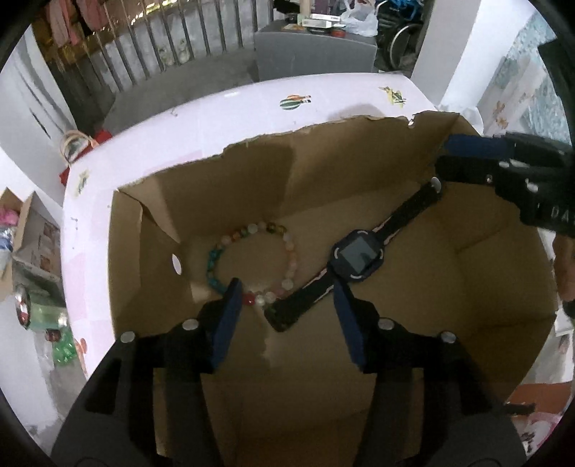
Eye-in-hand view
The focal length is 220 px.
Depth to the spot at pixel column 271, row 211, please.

8.8 inches

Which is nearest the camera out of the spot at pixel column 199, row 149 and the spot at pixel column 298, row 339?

The spot at pixel column 298, row 339

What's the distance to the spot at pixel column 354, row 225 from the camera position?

9.2 inches

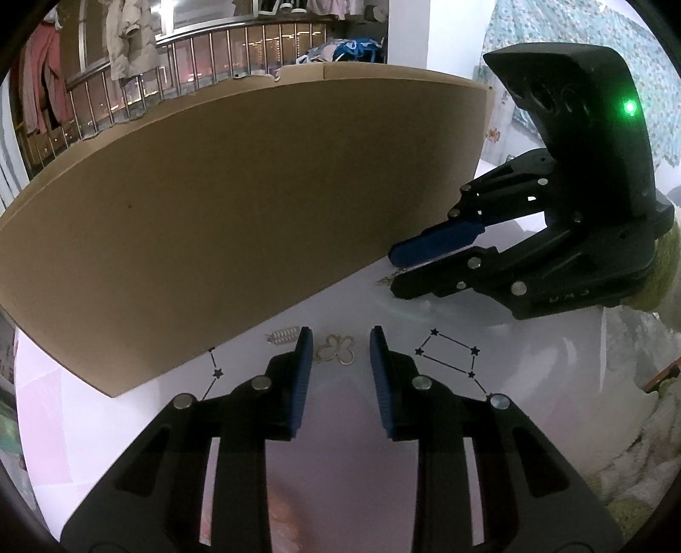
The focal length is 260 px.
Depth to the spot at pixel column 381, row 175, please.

4.6 inches

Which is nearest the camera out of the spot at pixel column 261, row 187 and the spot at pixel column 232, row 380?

The spot at pixel column 261, row 187

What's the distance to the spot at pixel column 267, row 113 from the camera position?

2.7 inches

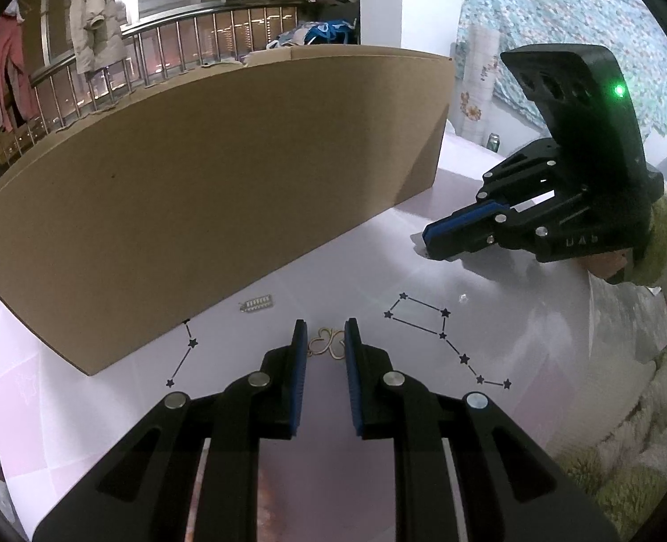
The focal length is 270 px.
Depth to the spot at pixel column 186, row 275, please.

4.5 inches

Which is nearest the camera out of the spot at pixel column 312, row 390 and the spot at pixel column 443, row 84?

The spot at pixel column 312, row 390

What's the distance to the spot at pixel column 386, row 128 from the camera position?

5.4 inches

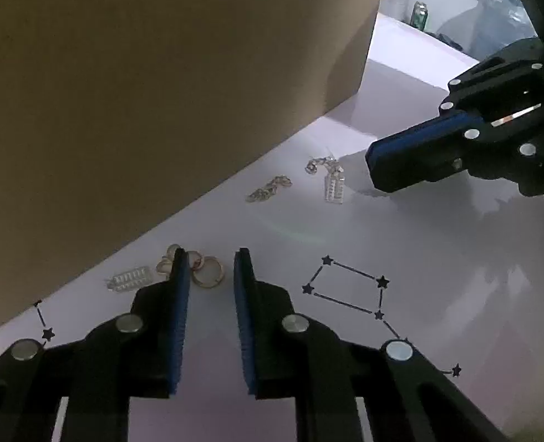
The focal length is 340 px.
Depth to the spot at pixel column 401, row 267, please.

5.6 inches

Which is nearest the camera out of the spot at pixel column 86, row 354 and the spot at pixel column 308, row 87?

The spot at pixel column 86, row 354

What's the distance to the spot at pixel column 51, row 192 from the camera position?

3.3 inches

